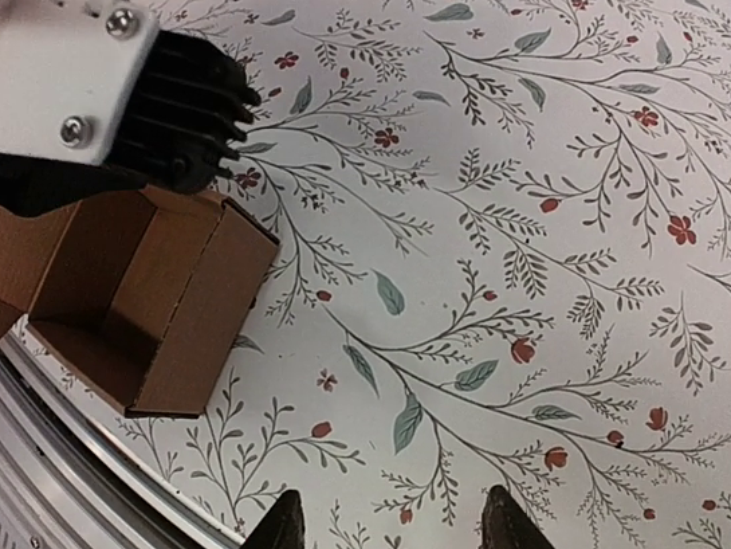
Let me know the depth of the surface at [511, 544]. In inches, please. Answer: 3 in.
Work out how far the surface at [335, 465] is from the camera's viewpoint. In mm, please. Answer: 217 mm.
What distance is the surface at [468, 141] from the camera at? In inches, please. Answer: 10 in.
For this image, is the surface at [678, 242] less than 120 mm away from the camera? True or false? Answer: False.
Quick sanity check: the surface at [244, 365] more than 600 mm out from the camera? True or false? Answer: False.
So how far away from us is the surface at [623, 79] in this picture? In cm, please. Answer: 24 cm.
